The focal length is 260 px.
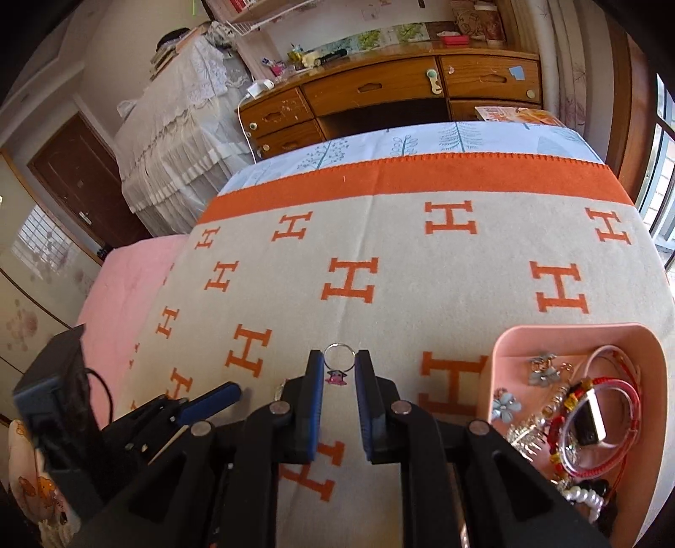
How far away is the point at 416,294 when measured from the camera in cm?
18.7

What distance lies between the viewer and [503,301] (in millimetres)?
156

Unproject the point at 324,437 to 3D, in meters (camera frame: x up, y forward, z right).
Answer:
(-0.100, 0.155, -0.010)

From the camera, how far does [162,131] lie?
3.290 feet

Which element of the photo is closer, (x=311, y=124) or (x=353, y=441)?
(x=353, y=441)

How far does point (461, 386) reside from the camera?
14.1 cm

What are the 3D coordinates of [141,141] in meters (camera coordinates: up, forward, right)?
(0.994, 1.125, -1.316)

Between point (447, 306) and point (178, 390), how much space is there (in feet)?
0.908

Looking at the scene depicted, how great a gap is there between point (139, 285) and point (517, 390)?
3.367 ft

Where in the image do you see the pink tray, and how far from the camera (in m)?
[505,340], 0.109 m

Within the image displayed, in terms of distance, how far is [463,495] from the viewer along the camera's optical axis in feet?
0.161

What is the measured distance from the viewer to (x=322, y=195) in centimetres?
30.2

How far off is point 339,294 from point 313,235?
0.279ft

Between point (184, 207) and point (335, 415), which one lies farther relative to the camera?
point (184, 207)

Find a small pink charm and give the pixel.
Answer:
(337, 379)

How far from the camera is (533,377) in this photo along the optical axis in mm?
113

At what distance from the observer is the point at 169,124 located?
95.8 cm

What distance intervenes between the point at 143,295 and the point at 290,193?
2.212ft

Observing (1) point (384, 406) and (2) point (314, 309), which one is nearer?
(1) point (384, 406)
